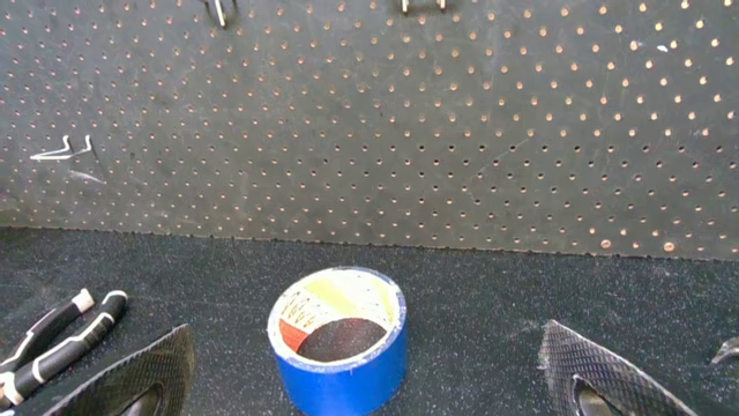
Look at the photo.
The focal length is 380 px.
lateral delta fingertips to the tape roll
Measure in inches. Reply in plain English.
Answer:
About 1.1 inches left.
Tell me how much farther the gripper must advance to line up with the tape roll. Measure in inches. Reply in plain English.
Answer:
6.0 inches.
